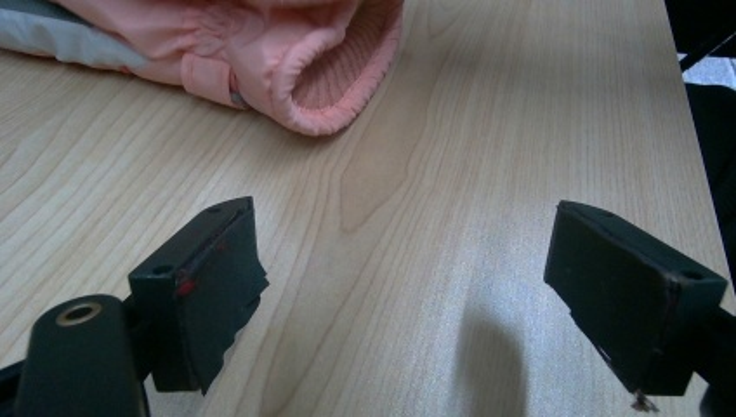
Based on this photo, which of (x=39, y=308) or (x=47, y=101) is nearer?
(x=39, y=308)

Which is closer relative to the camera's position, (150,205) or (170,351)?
(170,351)

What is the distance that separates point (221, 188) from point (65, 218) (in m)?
0.051

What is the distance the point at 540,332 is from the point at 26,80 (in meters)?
0.227

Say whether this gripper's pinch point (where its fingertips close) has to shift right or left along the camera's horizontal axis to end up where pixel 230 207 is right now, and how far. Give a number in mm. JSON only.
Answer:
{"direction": "left", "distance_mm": 42}

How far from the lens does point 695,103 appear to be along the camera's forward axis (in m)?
0.231

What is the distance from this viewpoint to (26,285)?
0.111 m

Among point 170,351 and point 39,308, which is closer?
point 170,351

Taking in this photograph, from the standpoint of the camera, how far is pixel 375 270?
0.120 meters

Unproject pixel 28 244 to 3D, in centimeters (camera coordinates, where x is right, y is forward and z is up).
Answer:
(-10.8, 11.9, -1.1)

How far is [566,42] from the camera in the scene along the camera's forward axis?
0.203m

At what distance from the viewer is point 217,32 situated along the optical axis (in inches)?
5.46

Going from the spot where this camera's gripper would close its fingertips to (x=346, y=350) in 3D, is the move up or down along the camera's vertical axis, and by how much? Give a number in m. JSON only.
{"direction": "down", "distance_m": 0.032}

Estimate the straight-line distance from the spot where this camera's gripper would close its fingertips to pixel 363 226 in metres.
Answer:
0.019

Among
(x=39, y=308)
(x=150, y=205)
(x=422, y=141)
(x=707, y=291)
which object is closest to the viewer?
(x=707, y=291)

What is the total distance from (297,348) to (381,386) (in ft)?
0.082

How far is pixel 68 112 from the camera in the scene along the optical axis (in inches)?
6.08

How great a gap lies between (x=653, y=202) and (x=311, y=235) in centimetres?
12.8

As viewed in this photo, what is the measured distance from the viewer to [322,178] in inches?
5.54

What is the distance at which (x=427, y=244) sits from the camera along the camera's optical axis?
12.7 cm

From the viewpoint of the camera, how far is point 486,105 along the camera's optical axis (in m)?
0.169

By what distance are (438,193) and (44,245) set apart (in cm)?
13.2

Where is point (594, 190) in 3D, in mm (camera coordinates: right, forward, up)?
(87, 144, 7)

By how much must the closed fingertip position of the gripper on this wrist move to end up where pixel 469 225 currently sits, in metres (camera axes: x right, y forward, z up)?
(0.026, 0.018, 0.002)

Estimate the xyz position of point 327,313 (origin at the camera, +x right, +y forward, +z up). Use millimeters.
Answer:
(-12, 111, -31)

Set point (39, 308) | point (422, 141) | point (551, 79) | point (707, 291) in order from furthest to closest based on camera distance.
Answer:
point (551, 79), point (422, 141), point (39, 308), point (707, 291)

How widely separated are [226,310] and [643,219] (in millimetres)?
143
